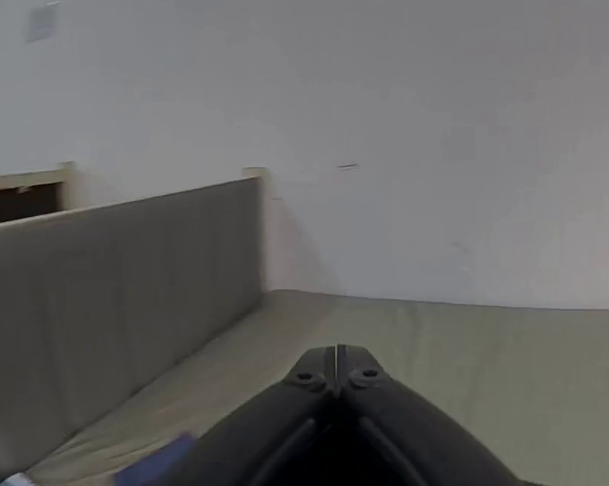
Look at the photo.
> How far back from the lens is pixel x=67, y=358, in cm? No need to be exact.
61 centimetres
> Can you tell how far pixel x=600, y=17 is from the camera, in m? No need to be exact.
0.87 metres
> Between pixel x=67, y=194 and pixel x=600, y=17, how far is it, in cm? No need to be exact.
192 centimetres
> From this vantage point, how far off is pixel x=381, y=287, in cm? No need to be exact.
126 centimetres
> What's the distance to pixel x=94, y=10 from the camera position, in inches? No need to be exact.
54 inches
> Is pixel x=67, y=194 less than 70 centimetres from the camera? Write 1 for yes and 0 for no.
0
